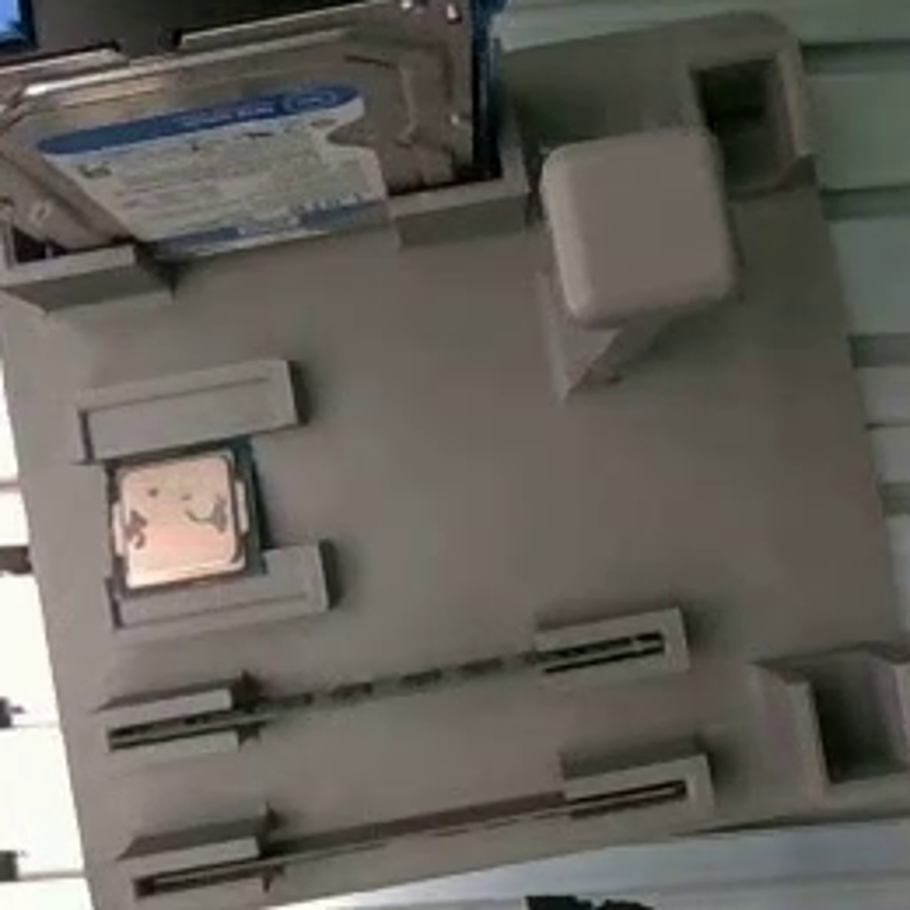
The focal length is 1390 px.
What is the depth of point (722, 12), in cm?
37.2
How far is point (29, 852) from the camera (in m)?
0.361
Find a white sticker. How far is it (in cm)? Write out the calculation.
Pixel: (239, 173)
Opposite edges: (95, 200), (363, 150)
Size in pixels = sqrt((363 - 95)^2 + (200 - 150)^2) = 273 px
Actual size: about 5.7 cm
Distance from the camera = focal length * actual size / size in pixels = 1390 * 5.7 / 273 = 29.0 cm
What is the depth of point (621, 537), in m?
0.359
